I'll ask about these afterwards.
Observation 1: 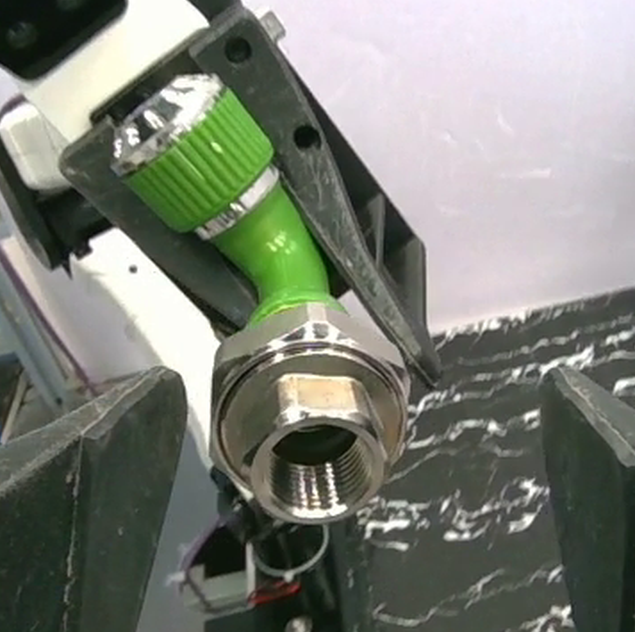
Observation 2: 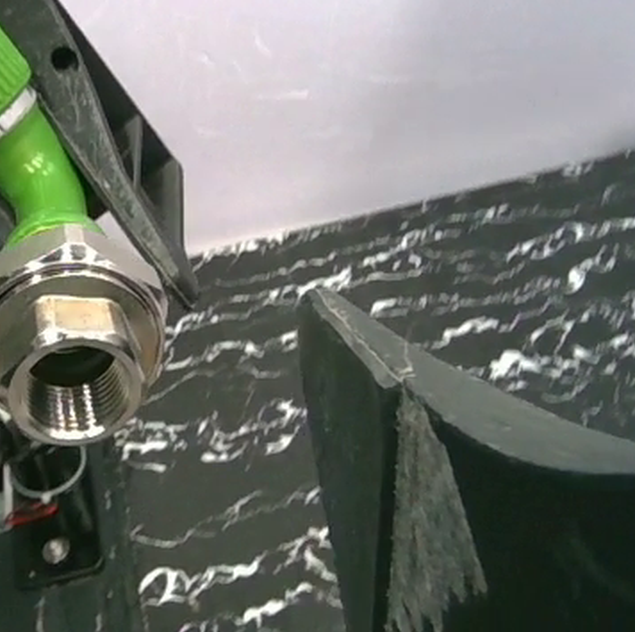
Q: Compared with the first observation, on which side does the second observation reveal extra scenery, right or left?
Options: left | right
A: right
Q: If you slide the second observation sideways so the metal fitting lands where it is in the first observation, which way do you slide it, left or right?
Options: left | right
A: right
